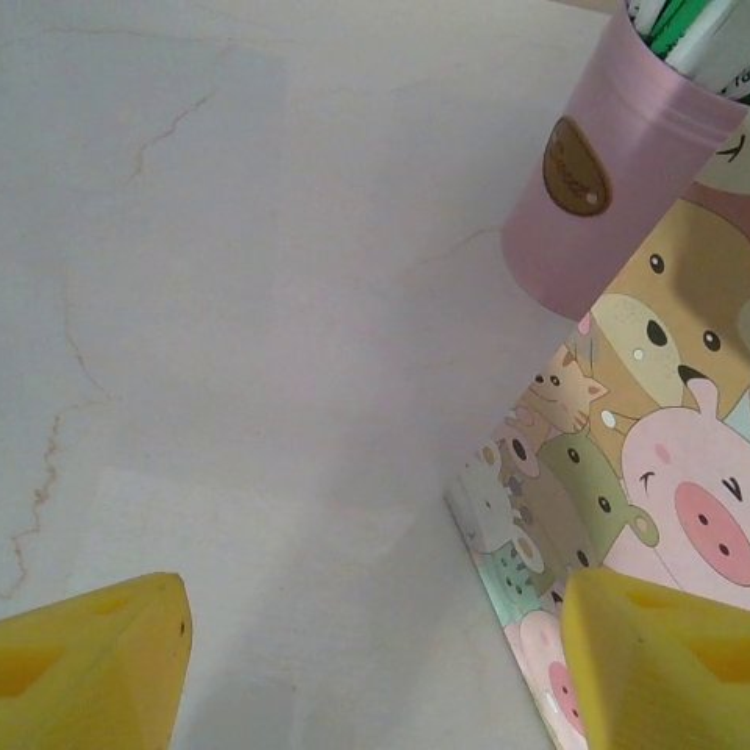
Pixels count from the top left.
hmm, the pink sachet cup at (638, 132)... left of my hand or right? right
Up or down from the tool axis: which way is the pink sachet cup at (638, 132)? up
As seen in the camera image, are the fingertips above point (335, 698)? yes
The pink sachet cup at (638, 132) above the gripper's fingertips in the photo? yes
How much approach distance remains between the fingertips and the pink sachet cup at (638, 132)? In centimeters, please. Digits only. 22
